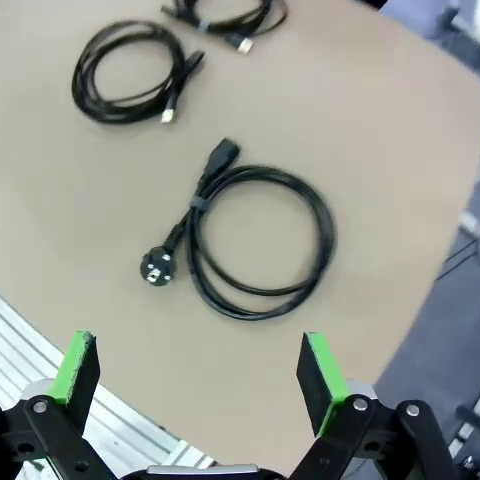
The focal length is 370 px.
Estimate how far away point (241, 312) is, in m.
0.36
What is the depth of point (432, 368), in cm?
105.5
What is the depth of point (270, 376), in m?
0.35
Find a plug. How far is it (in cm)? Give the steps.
Position in the image: (158, 264)
Edge pixels: (146, 280), (171, 254)
Span in pixels = sqrt((171 - 146)**2 + (280 - 254)**2) = 36 px
Physical span ~ 3.5 cm
Distance from the camera = focal length * physical span / span in pixels = 370 * 3.5 / 36 = 36.0 cm
